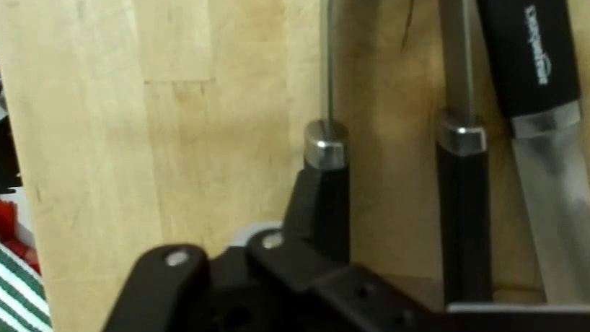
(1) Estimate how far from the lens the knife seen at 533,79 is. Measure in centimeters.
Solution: 15.9 centimeters or so.
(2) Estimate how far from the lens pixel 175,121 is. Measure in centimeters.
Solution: 18.4 centimeters or so.
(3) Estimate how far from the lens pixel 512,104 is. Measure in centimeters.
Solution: 16.5 centimeters or so.
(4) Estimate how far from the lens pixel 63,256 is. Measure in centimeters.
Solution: 20.4 centimeters or so.
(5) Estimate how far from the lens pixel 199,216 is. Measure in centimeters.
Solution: 19.6 centimeters or so.
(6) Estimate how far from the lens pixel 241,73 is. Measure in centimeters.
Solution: 17.7 centimeters or so.
